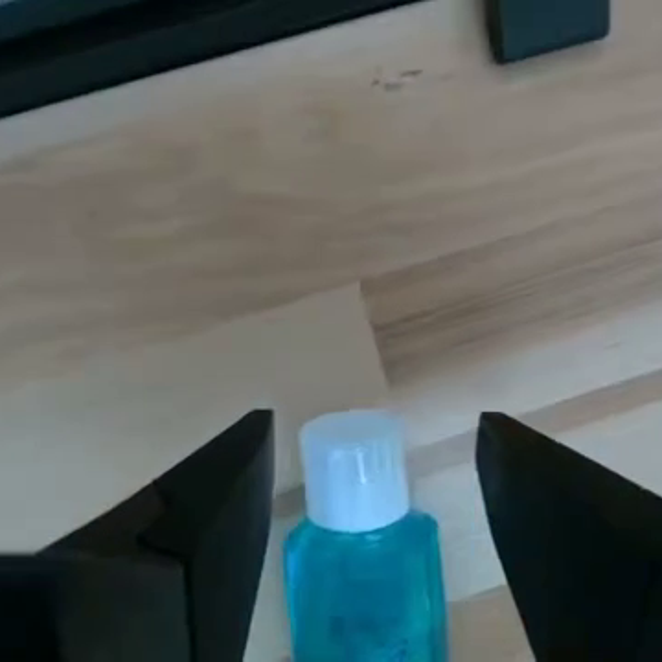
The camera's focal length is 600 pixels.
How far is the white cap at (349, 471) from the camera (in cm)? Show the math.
True span ≈ 2.0 cm
Edges: (305, 476), (402, 466)
Apparent span = √((402 - 305)² + (476 - 466)²) = 98 px
Depth = focal length · true span / apparent span = 600 · 2.0 / 98 = 12.2 cm
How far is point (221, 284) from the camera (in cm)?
12.9
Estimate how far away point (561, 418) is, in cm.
14.3
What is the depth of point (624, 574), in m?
0.062
